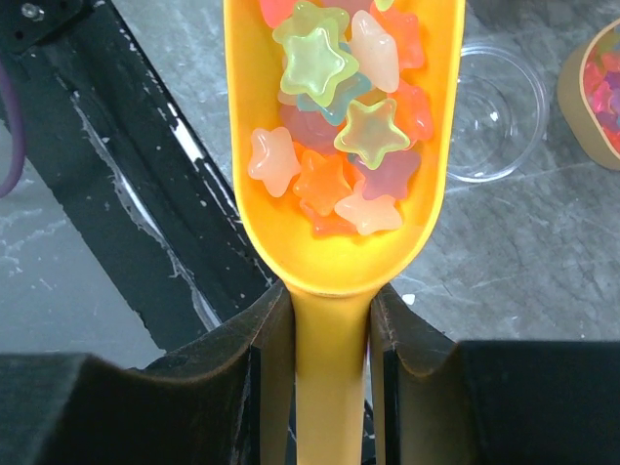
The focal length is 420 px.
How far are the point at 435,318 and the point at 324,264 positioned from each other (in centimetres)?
23.0

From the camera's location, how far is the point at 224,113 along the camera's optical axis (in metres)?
0.33

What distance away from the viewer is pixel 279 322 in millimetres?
107

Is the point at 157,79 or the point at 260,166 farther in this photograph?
the point at 157,79

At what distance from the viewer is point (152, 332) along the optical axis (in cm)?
35.1

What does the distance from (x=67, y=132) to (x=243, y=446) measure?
1.107 ft

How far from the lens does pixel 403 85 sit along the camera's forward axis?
11.2 cm

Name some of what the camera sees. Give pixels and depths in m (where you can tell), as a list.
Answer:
- clear empty round cup (498, 116)
- orange scoop (345, 232): 0.132 m

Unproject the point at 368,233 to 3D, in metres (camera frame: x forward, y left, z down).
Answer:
(0.130, -0.018, 0.000)

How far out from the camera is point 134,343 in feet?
1.17

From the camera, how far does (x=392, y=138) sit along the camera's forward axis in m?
0.12

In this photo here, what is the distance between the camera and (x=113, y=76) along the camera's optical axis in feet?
1.10

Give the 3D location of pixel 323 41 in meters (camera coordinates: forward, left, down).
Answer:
(0.110, -0.004, -0.050)

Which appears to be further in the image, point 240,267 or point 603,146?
point 240,267

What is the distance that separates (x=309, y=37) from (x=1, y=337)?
0.39 meters

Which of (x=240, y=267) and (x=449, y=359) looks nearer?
(x=449, y=359)

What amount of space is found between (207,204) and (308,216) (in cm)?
21.9

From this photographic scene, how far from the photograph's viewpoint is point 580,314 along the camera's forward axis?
0.31 m
